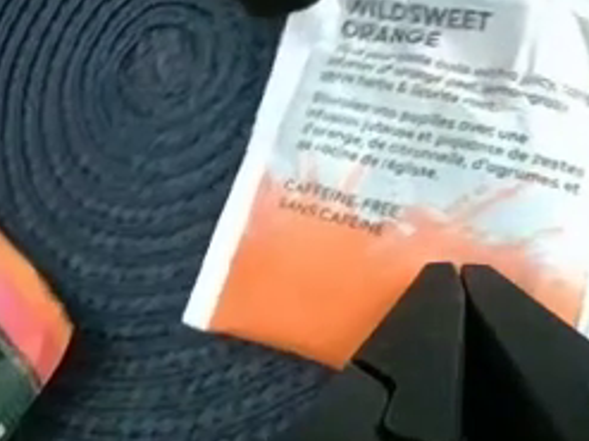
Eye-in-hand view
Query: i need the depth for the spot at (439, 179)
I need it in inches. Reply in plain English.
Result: The spot at (439, 179) has a depth from the camera of 4.6 inches.
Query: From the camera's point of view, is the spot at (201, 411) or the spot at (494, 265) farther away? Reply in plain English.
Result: Of the spot at (494, 265) and the spot at (201, 411), the camera is farther from the spot at (201, 411).
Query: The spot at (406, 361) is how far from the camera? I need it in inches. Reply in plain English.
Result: The depth of the spot at (406, 361) is 2.9 inches.
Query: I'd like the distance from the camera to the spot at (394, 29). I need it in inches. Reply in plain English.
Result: The scene depth at the spot at (394, 29) is 4.8 inches.
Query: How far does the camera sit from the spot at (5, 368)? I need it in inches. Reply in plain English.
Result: The image puts the spot at (5, 368) at a depth of 5.7 inches.
